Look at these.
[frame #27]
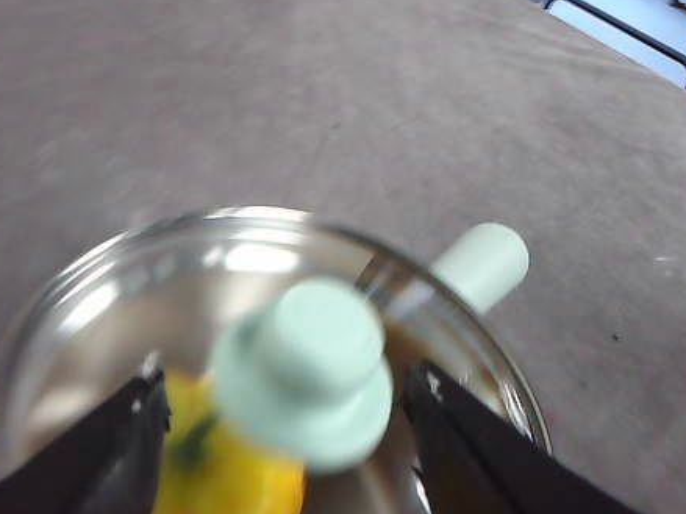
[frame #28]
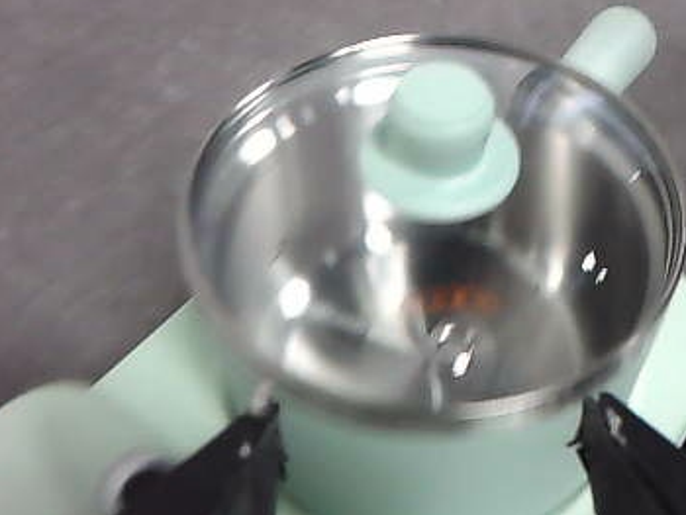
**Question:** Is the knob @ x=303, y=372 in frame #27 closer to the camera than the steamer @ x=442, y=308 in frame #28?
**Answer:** yes

